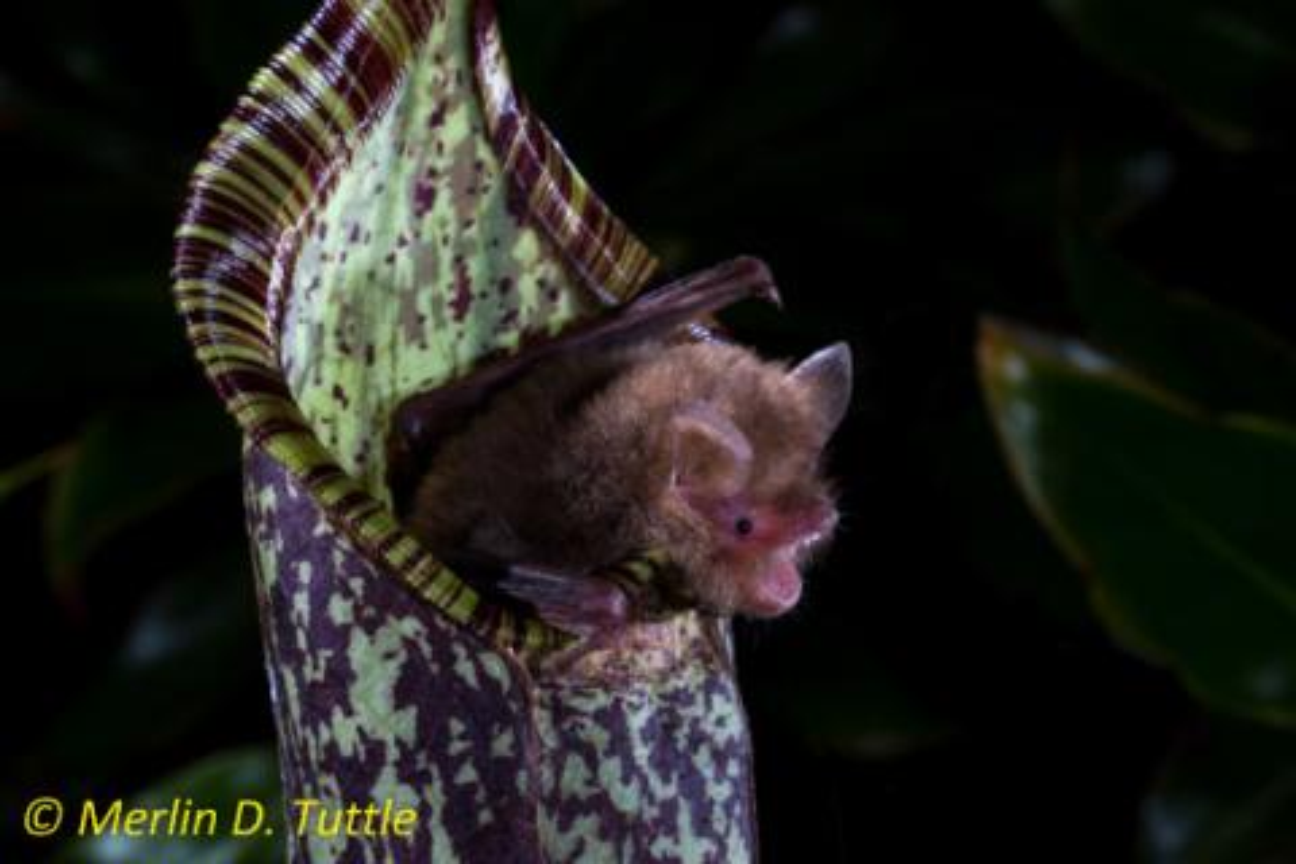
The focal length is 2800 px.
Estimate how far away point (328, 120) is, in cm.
23.3
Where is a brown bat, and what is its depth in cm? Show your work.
Position in the image: (643, 465)
Edge pixels: (411, 530), (843, 411)
Apparent size = √((843 - 411)² + (530 - 411)²) = 448 px
True size ≈ 3.9 cm
Depth = focal length × true size / apparent size = 2800 × 3.9 / 448 = 24.4 cm
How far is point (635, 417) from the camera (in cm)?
24.5
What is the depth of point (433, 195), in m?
0.249
